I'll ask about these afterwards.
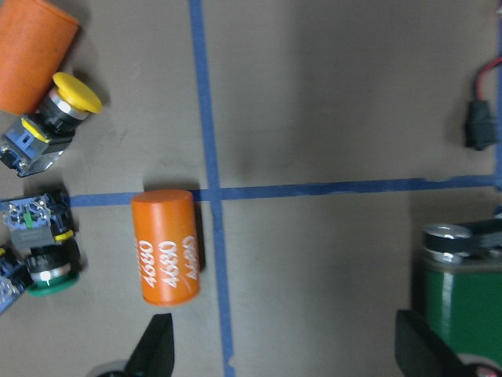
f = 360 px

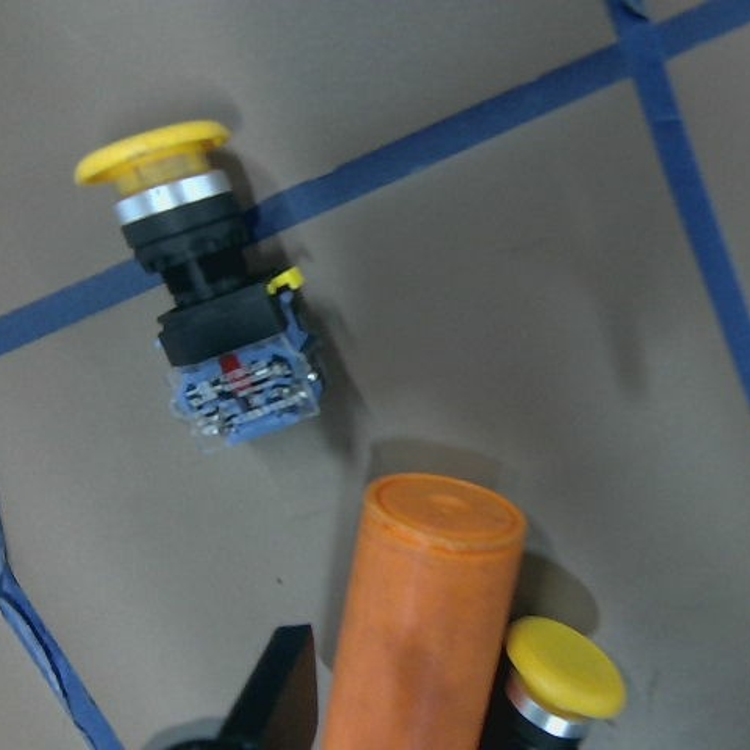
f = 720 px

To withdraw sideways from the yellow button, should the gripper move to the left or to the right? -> Left
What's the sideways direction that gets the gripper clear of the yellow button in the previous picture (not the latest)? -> Right
